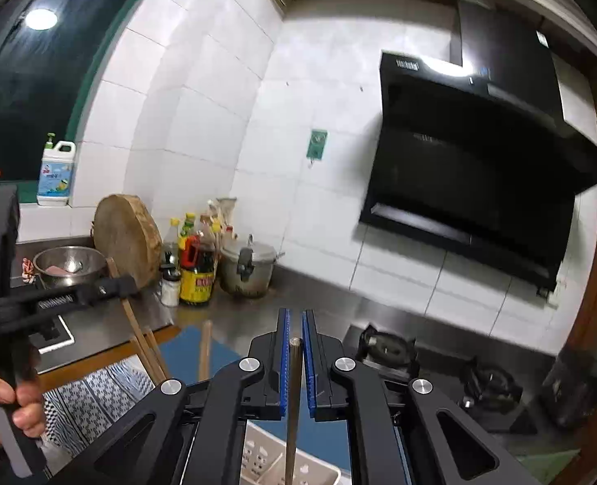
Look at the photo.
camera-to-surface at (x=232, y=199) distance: 111.5 cm
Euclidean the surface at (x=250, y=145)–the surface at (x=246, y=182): 18.0 cm
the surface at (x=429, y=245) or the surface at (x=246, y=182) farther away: the surface at (x=246, y=182)
